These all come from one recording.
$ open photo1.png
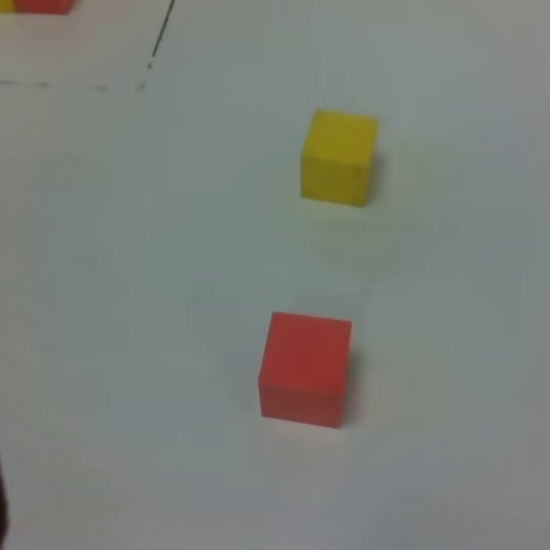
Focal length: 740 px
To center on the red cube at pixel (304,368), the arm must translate right.
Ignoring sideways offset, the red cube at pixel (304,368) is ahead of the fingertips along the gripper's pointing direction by 8.3 inches.
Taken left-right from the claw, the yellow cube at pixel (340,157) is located 1.6 inches to the right.
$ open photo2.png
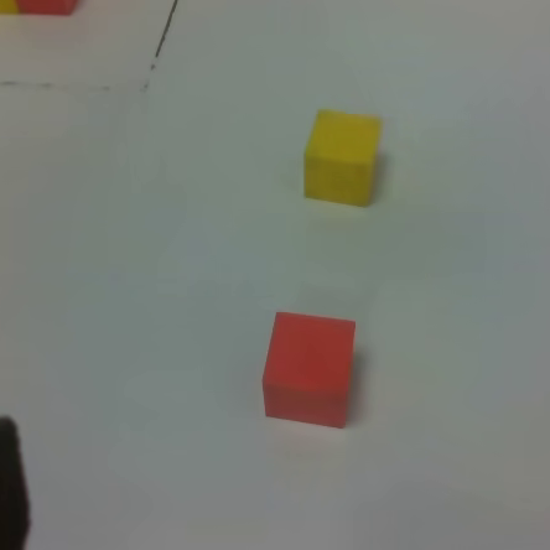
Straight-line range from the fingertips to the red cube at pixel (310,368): 9.4 inches.
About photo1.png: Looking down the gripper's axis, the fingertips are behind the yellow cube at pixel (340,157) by 13.0 inches.
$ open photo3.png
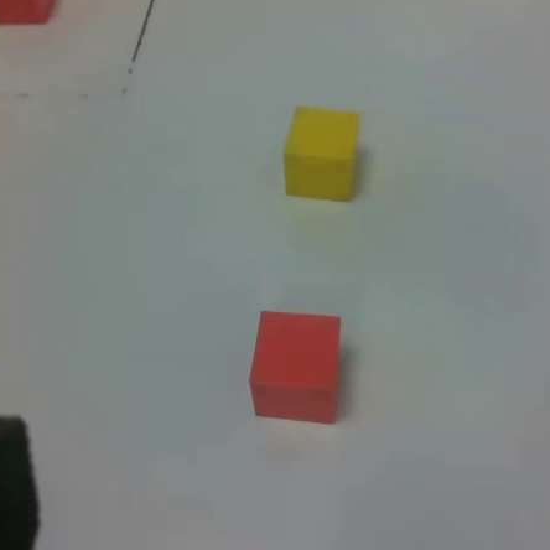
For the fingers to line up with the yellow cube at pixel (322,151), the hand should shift 1.2 inches to the right.
